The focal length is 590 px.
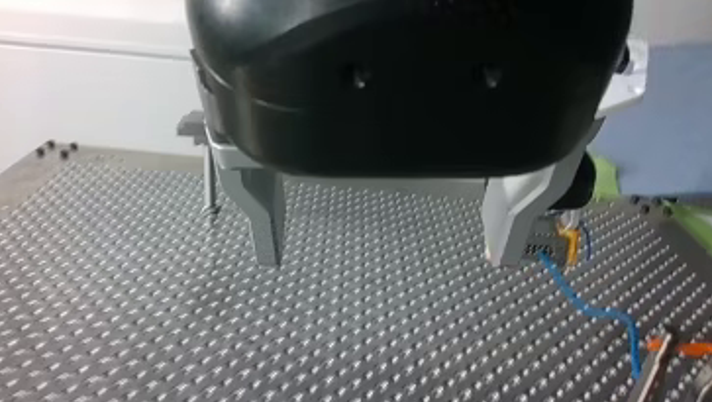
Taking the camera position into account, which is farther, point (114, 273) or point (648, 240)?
point (648, 240)

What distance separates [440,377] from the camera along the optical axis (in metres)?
0.44

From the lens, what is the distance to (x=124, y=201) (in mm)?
652

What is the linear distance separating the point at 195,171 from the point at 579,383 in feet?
1.66

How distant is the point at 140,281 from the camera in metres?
0.52

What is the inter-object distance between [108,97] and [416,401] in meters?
1.07

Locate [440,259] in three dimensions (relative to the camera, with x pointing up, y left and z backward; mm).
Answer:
(-60, -85, -602)

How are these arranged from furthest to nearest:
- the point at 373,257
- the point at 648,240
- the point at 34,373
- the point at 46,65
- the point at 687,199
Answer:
the point at 46,65, the point at 687,199, the point at 648,240, the point at 373,257, the point at 34,373

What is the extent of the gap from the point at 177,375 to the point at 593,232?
499 millimetres

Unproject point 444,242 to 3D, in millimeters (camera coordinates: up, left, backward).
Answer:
(-44, -95, -639)

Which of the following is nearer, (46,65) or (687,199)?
(687,199)

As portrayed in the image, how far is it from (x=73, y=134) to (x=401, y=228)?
94.4 centimetres

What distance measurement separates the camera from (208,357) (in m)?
0.43

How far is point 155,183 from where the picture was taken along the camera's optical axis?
703 millimetres

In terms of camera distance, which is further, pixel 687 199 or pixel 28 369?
pixel 687 199

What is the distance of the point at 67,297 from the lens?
1.590 ft

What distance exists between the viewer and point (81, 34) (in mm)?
1213

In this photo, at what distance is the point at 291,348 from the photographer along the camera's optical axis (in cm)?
45.4

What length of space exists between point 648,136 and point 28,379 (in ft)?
2.68

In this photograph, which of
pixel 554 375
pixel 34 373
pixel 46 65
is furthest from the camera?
pixel 46 65

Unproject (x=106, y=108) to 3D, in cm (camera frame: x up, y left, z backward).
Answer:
(19.6, 53.0, -126.8)

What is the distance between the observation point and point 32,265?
52.2 centimetres

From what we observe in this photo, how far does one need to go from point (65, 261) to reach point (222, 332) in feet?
0.58
